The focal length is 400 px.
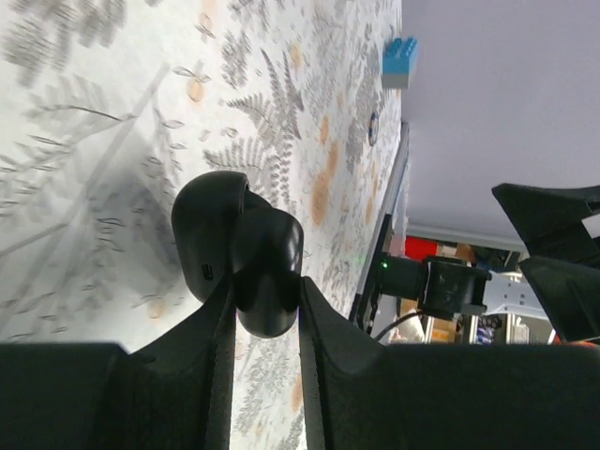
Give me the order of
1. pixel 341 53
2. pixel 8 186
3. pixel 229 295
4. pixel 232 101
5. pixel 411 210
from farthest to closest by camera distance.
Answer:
pixel 411 210 > pixel 341 53 > pixel 232 101 > pixel 229 295 > pixel 8 186

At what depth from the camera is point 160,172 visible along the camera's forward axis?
147mm

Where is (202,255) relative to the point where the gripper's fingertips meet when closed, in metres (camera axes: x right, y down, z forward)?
(-0.022, -0.010, -0.015)

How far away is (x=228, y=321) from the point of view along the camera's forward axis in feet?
0.349

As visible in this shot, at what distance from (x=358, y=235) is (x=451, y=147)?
1.334ft

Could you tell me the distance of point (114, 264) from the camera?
13.2 centimetres

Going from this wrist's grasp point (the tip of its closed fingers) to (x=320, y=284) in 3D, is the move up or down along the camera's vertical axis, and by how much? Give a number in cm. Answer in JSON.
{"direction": "down", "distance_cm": 3.5}

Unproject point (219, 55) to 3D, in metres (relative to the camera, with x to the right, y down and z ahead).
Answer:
(-0.035, -0.073, 0.172)

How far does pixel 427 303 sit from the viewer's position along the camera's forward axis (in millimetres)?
579

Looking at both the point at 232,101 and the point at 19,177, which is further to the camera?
the point at 232,101

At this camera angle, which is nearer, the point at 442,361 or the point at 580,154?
the point at 442,361

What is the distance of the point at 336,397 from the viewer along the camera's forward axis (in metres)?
0.061

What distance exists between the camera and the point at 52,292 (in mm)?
110

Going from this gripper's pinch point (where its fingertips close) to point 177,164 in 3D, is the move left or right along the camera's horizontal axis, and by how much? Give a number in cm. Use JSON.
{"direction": "left", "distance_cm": 3.7}

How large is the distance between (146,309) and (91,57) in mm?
89

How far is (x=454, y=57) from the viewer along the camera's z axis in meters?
0.653

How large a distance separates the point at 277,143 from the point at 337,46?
13.0 centimetres

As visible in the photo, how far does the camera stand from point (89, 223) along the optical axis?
12.0 centimetres

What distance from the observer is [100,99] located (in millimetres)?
118

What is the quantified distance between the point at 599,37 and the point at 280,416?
644 millimetres

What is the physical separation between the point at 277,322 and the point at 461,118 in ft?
2.312

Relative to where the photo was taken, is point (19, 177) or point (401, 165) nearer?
point (19, 177)

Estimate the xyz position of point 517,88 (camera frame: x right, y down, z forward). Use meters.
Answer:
(0.348, -0.219, 0.666)

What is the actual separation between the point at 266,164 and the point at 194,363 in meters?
0.174

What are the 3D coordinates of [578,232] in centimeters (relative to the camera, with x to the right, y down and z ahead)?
(25.0, 0.7, 37.4)

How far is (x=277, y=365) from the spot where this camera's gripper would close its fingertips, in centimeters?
17.0

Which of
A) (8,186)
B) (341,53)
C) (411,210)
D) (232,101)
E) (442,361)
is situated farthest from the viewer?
(411,210)
